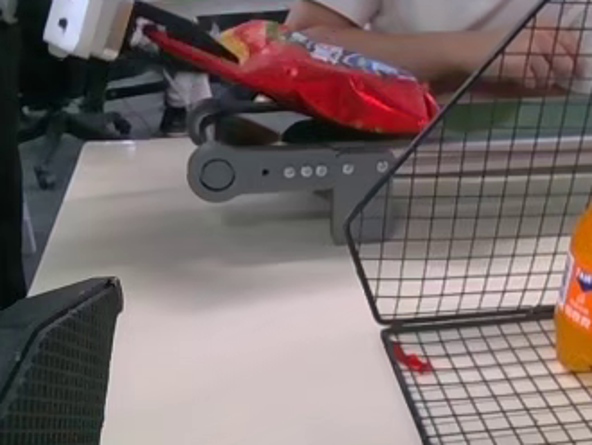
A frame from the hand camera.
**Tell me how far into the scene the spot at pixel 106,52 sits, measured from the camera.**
42.5 cm

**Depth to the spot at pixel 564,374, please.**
37.4 cm

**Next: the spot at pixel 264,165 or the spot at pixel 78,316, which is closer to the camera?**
The spot at pixel 78,316

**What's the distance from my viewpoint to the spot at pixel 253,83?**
48.1 cm

